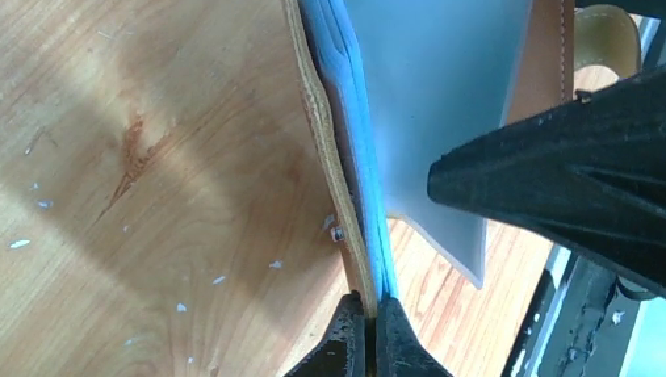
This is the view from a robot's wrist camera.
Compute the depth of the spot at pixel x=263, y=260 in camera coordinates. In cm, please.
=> 18.5 cm.
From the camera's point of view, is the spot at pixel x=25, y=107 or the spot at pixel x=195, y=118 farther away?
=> The spot at pixel x=195, y=118.
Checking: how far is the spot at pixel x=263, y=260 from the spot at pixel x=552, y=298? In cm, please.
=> 19.5 cm.
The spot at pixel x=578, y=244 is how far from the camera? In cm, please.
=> 13.0 cm.
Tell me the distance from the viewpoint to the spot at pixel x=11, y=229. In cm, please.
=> 14.0 cm.
